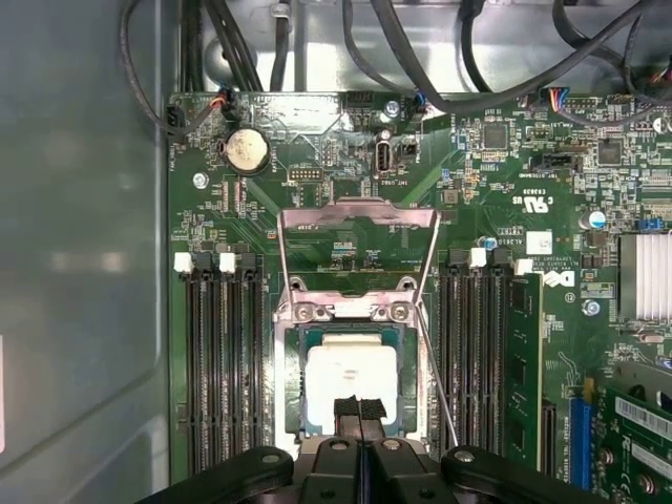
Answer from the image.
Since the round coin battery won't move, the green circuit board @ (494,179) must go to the left in the image to meet it.
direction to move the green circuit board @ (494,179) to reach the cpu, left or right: left
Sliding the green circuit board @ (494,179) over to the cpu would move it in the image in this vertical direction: down.
